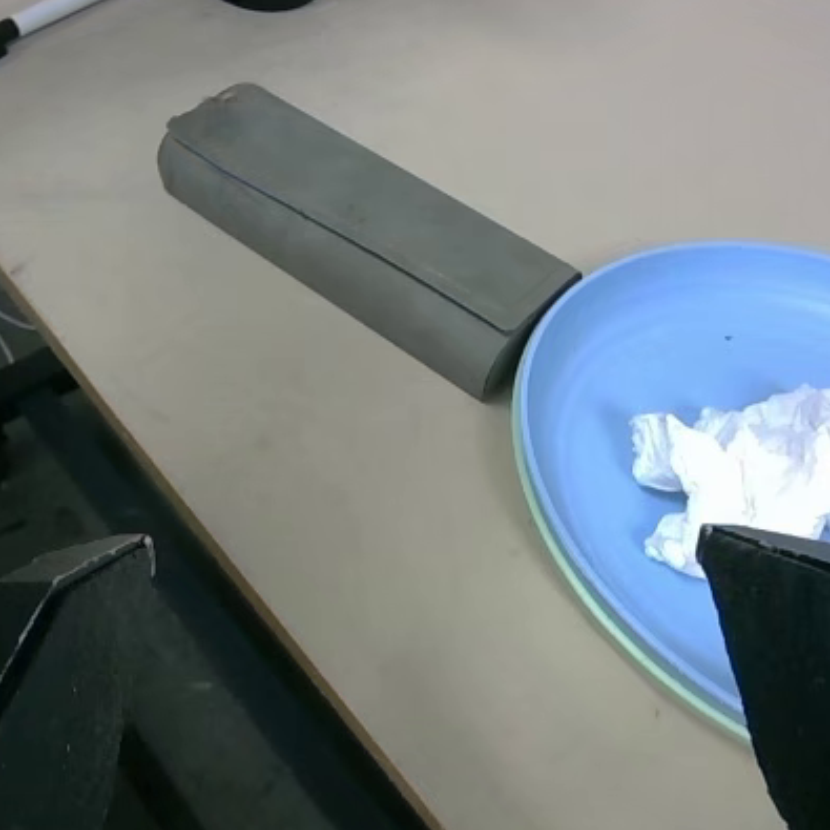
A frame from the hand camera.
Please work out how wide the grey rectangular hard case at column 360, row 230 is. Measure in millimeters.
Probably around 54 mm.
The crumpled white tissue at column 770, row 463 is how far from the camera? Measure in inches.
Approximately 8.8 in.
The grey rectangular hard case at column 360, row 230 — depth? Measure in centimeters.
Looks like 27.3 cm.
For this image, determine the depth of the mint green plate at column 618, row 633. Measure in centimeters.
Approximately 20.8 cm.
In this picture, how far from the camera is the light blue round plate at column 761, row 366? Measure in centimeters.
The depth is 27.4 cm.
